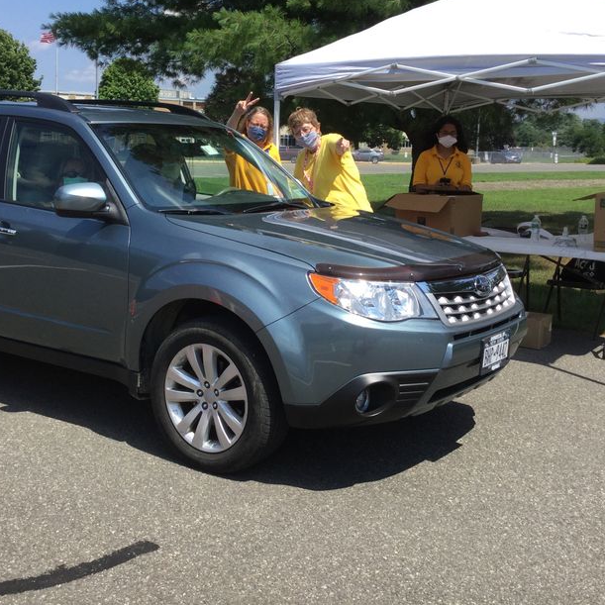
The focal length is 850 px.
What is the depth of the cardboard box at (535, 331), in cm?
689.5
